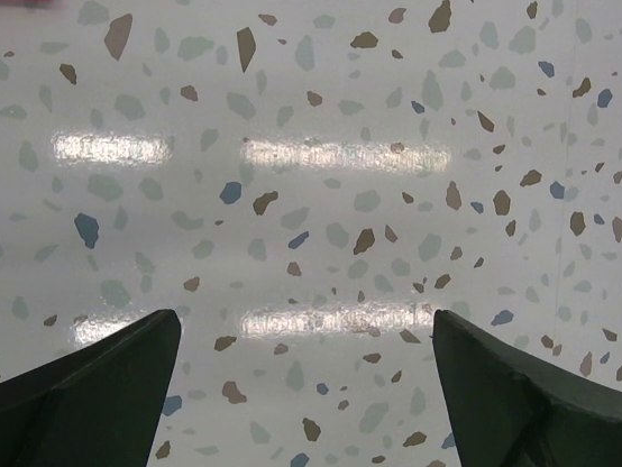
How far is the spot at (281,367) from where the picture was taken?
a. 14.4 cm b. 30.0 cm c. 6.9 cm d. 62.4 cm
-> b. 30.0 cm
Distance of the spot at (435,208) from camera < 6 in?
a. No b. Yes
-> a. No
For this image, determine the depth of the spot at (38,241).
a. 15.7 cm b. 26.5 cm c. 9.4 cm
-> b. 26.5 cm
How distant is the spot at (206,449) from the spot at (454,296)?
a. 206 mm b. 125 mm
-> a. 206 mm
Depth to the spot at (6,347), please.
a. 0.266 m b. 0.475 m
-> a. 0.266 m
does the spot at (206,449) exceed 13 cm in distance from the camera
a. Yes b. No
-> a. Yes
